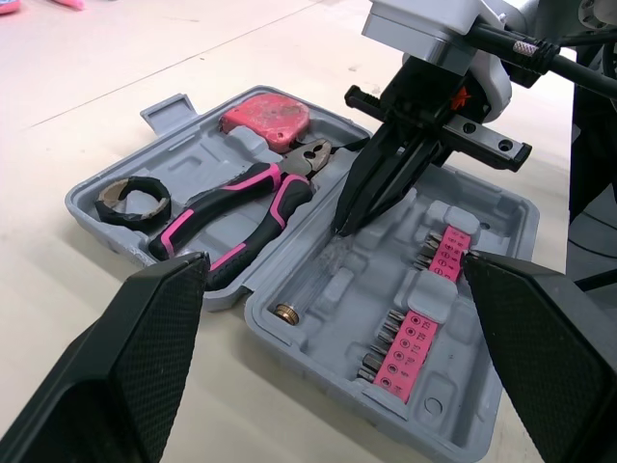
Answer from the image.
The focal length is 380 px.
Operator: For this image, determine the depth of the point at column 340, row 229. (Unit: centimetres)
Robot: ~22.3 centimetres.
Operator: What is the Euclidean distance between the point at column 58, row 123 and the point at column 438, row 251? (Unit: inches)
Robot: ~12.0 inches.
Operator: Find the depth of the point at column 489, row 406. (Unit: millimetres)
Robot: ~159 millimetres.
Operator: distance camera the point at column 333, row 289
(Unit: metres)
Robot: ~0.204 metres.
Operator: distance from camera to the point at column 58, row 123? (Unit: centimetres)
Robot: ~30.5 centimetres.
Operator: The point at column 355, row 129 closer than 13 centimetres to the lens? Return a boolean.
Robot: False
